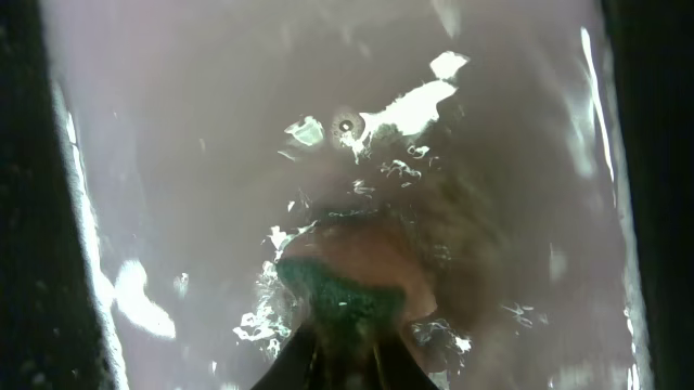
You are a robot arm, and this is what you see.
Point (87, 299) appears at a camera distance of 12.1 cm.
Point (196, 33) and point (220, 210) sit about 5.7 cm from each other.
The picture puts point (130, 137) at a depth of 11.7 cm.
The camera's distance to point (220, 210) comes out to 11.4 cm.
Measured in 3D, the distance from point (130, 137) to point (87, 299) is 5.9 cm.
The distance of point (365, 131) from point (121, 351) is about 11.4 cm.
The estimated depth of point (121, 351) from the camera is 12.3 cm.
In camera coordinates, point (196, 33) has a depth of 11.1 cm.
